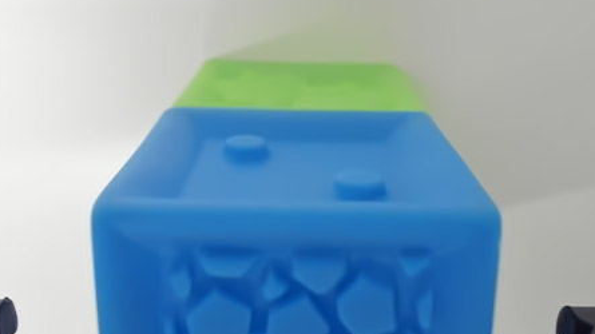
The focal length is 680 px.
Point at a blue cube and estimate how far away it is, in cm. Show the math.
Location: (297, 261)
Endpoints: (96, 284), (494, 284)
Apparent size = 494 - 96 = 398 px
Physical size: about 5.3 cm
Distance = focal length * physical size / apparent size = 680 * 5.3 / 398 = 9.1 cm
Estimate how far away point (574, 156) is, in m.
0.197
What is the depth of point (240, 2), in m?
0.186
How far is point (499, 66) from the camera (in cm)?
19.0
